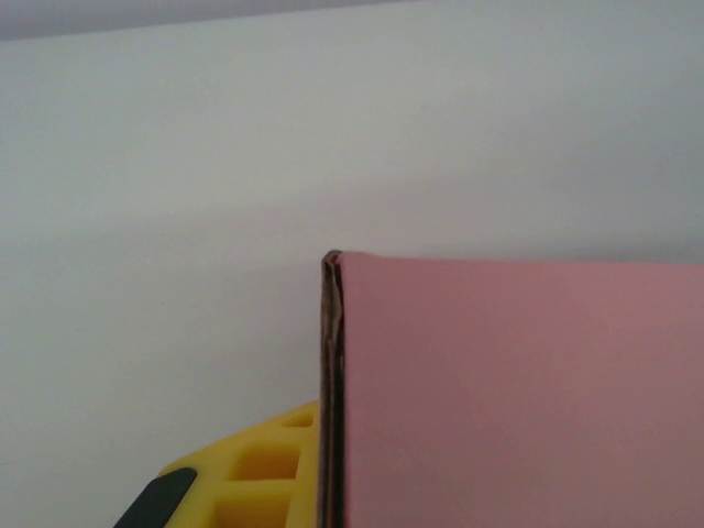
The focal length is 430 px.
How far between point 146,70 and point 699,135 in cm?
43.0

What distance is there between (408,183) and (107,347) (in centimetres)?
19.8

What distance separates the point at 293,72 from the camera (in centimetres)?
35.5

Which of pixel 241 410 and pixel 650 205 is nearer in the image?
pixel 241 410

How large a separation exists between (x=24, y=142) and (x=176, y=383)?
0.745ft

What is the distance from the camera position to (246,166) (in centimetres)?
29.1

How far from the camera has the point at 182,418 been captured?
0.194m

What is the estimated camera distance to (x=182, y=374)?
0.677ft

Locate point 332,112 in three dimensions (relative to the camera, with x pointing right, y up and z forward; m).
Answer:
(-0.012, 0.114, 0.325)

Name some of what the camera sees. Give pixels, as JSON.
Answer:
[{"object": "card", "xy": [517, 397]}]

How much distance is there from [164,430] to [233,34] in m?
0.344

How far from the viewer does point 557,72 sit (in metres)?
0.360

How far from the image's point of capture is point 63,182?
28.0 centimetres

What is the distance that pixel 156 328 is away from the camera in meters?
0.220

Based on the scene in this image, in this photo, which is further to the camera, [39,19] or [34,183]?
[39,19]

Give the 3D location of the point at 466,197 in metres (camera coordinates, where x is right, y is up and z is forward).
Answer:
(0.076, 0.043, 0.276)

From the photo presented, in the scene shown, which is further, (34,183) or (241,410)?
(34,183)

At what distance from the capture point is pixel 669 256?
0.249 metres
